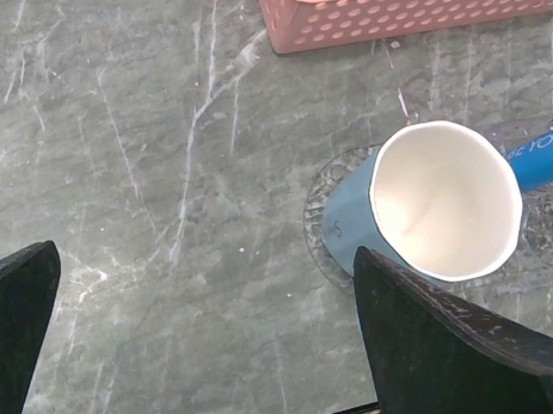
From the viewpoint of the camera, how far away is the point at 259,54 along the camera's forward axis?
39.1 cm

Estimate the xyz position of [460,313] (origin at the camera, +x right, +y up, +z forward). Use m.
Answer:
(0.033, -0.019, 0.098)

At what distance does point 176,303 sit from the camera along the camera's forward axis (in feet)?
1.107

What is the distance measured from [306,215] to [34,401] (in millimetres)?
215

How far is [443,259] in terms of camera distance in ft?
0.991

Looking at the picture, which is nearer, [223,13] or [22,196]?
[22,196]

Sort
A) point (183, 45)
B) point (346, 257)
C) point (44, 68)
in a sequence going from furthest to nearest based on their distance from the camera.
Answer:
point (183, 45), point (44, 68), point (346, 257)

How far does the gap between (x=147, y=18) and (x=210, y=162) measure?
0.122 m

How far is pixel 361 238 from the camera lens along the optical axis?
0.281m

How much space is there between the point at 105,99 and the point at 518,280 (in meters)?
0.328

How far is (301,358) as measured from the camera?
0.349 metres

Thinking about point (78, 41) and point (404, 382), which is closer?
point (404, 382)

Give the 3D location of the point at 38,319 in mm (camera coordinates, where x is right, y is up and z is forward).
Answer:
(-62, -29, 130)

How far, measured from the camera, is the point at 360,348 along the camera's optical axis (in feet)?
1.180

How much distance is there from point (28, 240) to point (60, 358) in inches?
3.10

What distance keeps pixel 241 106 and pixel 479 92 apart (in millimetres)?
196

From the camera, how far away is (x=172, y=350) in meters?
0.331

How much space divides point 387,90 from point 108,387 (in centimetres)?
29.5

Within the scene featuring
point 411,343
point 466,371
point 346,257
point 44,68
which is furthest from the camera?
point 44,68

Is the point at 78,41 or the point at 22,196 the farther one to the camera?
the point at 78,41

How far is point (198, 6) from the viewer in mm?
389

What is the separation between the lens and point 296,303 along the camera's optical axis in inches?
14.02

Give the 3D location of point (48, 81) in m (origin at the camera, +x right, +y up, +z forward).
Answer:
(-0.162, 0.089, 0.349)
